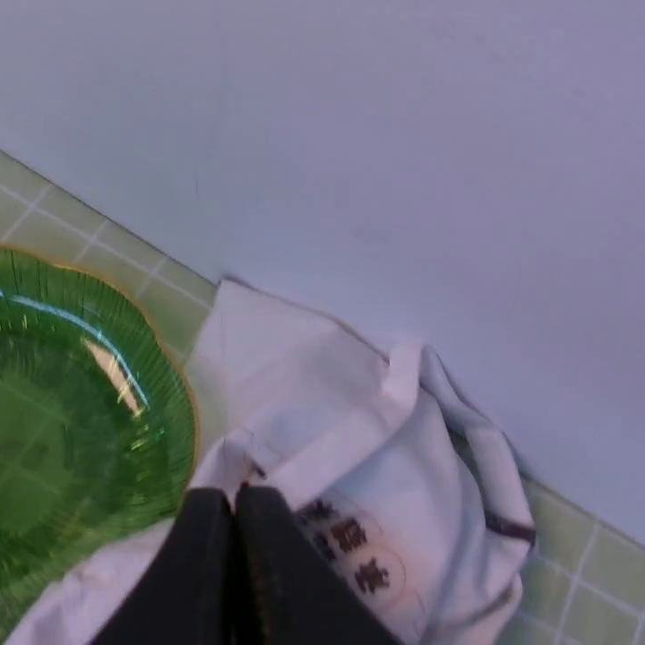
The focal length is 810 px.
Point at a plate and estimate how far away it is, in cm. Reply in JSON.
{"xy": [38, 379], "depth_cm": 50.5}
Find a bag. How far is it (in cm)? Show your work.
Position in the image: (321, 417)
Edge pixels: (200, 335), (519, 571)
Size in the image = √((519 − 200)² + (571 − 335)²) = 397 px
Physical size ≈ 23.8 cm
Distance = focal length × physical size / size in the image = 810 × 23.8 / 397 = 48.6 cm
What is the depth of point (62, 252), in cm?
55.2
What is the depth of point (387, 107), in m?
0.35
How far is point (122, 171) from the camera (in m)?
0.51
